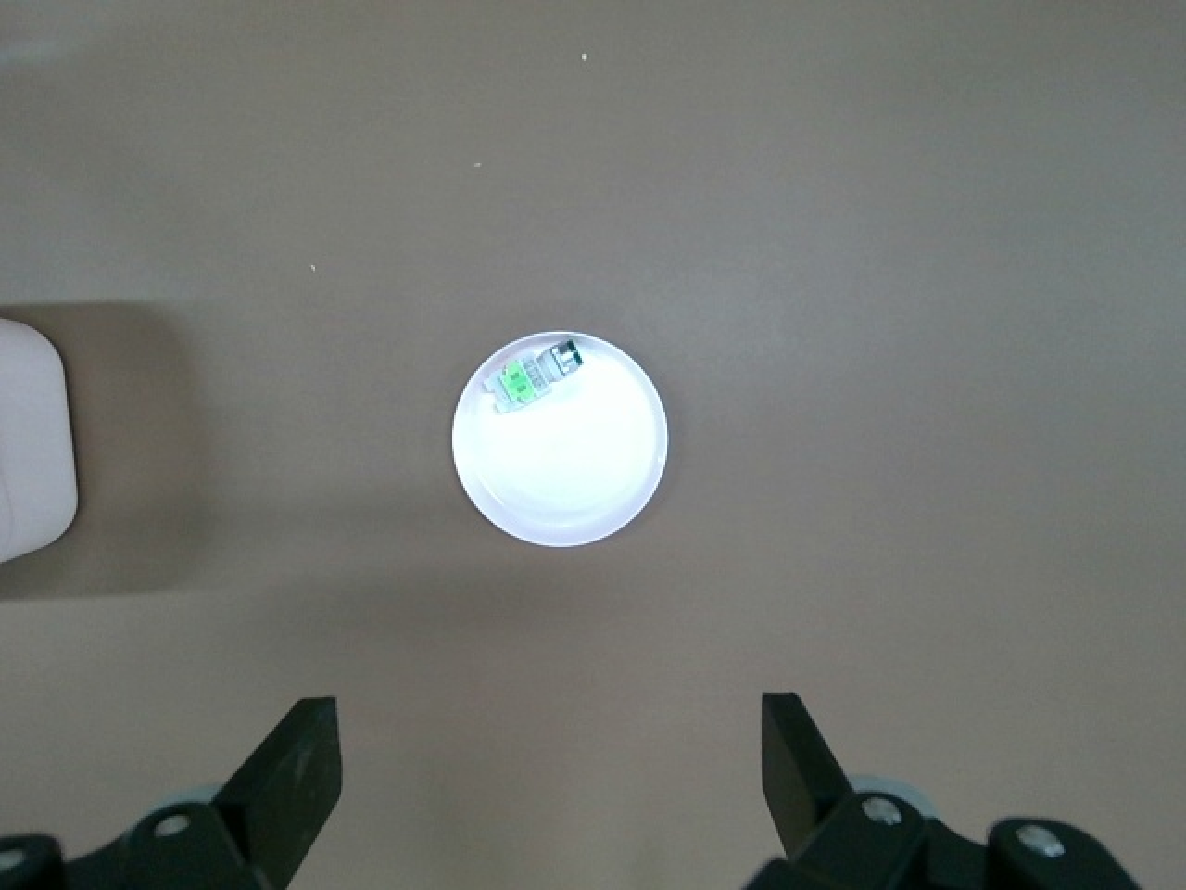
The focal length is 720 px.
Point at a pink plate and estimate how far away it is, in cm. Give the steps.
Position in the image: (603, 483)
Edges: (453, 440), (668, 440)
Span in pixels = 668 - 453 = 215 px
Actual span ≈ 18.5 cm
Depth = focal length × actual span / span in pixels = 720 × 18.5 / 215 = 62.0 cm
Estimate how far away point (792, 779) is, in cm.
12.5
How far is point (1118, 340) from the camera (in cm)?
63.0
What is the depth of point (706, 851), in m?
0.67
